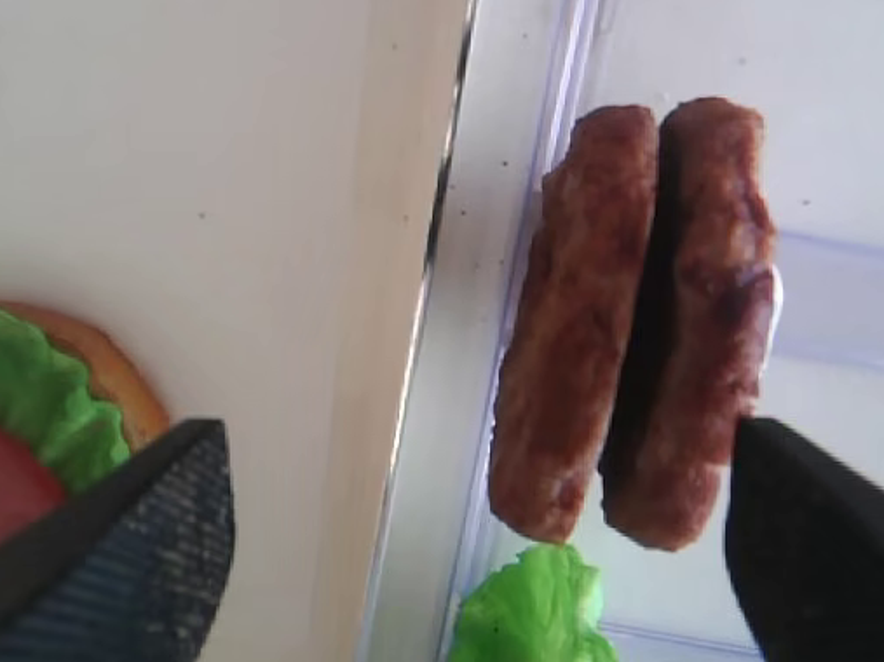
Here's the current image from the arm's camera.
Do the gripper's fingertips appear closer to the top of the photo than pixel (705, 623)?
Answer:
yes
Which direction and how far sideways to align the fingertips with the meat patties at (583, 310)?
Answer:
right 1.7cm
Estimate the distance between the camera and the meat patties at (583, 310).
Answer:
13.9cm
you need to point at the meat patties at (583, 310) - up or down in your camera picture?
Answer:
up
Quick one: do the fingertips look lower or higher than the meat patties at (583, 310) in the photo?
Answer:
lower
